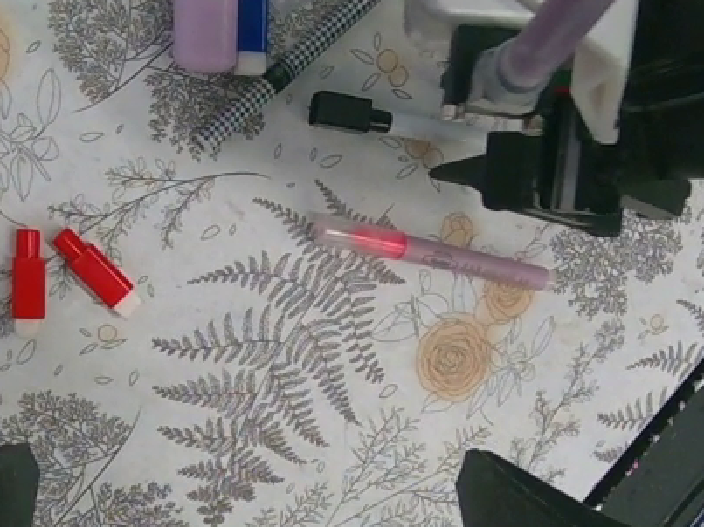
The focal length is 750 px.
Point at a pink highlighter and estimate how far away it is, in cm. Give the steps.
Pixel: (208, 25)
Edge pixels: (173, 6), (236, 6)
Apparent size = 236 - 173 = 63 px
Actual size ≈ 2.3 cm
Distance from the camera = focal length × actual size / apparent size = 750 × 2.3 / 63 = 27.4 cm
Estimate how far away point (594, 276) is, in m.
0.36
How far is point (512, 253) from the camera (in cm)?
34.9
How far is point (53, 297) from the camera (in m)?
0.29
